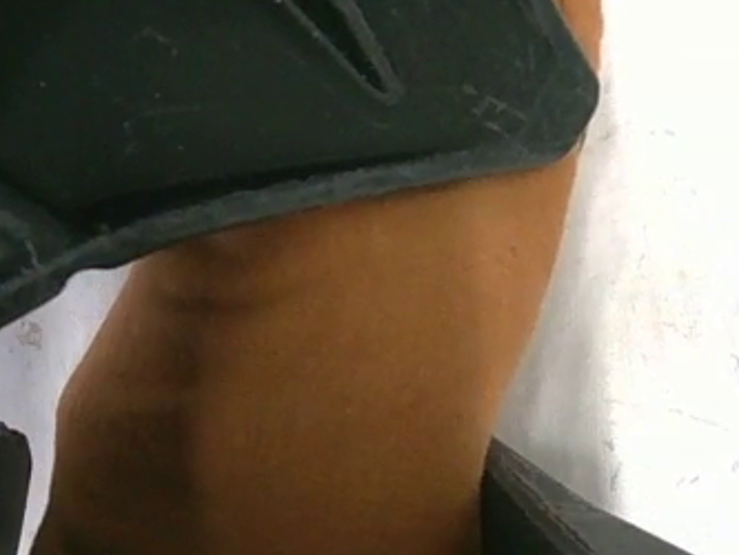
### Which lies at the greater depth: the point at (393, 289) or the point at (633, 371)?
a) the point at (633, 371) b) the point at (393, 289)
a

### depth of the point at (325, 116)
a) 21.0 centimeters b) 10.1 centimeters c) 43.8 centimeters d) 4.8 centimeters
b

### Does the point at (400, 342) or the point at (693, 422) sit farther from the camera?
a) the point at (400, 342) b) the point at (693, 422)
b

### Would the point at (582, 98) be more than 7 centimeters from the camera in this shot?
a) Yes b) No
a

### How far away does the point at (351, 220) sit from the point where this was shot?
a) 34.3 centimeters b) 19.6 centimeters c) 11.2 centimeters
c

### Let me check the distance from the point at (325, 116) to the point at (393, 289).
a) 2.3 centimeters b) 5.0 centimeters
a

